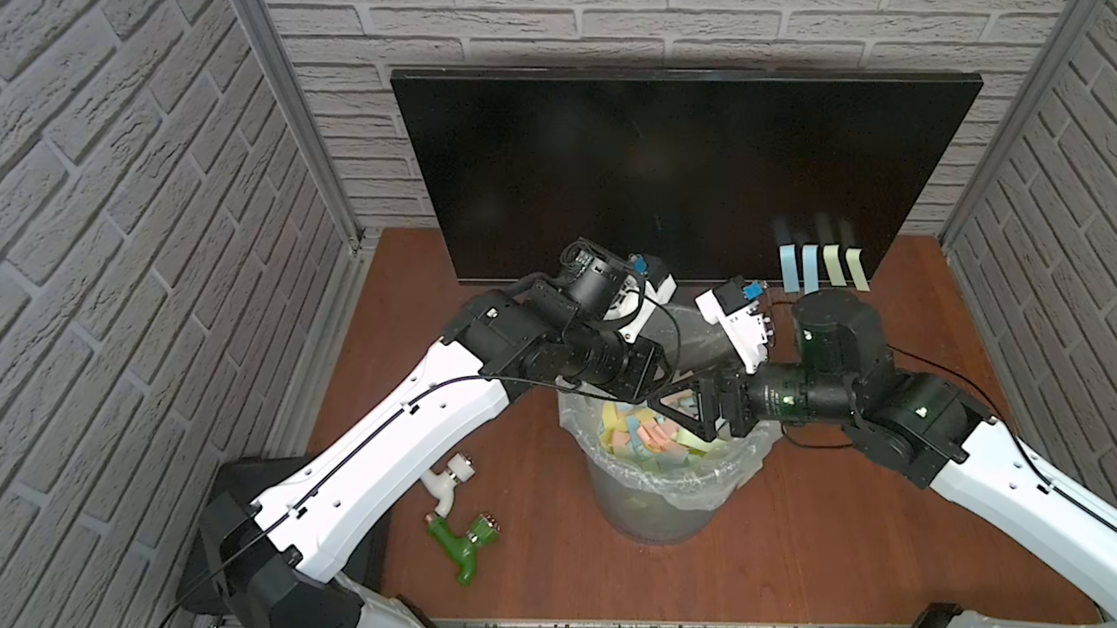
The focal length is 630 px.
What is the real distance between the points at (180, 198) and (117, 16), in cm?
20.7
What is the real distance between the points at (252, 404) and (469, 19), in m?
0.662
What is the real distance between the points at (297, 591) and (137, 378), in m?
0.483
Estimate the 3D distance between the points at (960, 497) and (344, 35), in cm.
99.4
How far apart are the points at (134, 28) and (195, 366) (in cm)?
40.4
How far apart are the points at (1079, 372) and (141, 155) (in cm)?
126.4
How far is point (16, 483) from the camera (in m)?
0.569
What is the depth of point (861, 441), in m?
0.530
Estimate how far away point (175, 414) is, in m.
0.774
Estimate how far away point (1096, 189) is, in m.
0.888
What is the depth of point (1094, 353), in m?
0.888
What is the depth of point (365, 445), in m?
0.441
